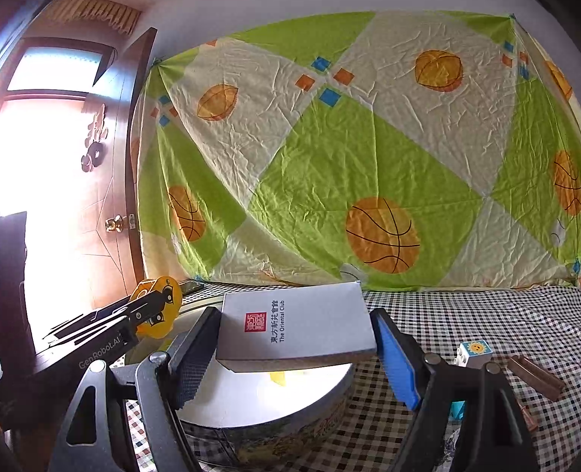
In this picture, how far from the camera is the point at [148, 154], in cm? 64.0
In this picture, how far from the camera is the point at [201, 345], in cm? 8.5
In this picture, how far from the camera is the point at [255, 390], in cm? 21.2
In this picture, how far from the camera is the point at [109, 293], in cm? 83.4
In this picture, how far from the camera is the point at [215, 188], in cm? 58.8
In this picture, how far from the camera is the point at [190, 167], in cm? 59.9
